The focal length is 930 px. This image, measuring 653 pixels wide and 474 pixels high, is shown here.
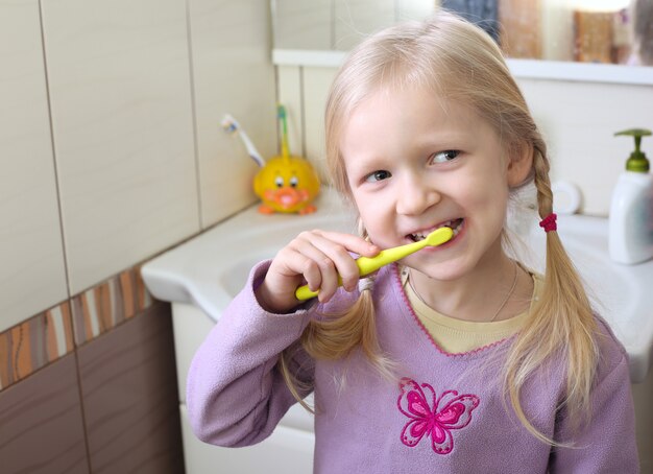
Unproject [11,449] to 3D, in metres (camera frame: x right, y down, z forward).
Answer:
(-0.39, 0.26, 1.14)

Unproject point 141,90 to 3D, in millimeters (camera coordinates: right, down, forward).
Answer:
(-254, -201, 1273)

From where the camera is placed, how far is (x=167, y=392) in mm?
1431

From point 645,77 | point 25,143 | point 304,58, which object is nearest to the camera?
point 25,143

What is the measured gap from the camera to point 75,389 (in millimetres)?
1236

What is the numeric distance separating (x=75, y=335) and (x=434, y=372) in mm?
553

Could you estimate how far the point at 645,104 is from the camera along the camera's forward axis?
1331 mm

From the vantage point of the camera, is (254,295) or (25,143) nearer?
(254,295)

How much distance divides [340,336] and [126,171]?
494 millimetres

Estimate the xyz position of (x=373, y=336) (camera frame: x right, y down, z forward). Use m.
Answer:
(0.05, 0.10, 0.91)

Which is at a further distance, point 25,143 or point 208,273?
point 208,273

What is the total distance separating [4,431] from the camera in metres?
1.12

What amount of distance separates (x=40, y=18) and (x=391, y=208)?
534mm

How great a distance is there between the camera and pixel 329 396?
3.06 ft

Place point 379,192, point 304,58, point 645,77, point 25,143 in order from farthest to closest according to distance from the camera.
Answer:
point 304,58, point 645,77, point 25,143, point 379,192

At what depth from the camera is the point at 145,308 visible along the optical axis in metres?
1.35

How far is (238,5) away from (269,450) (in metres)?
0.69

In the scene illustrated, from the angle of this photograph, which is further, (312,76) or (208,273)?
(312,76)

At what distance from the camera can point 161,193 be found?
4.41 ft

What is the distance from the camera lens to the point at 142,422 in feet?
4.54

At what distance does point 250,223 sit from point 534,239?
1.47ft

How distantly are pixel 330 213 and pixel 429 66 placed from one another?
0.73 m

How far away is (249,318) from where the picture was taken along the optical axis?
83 cm
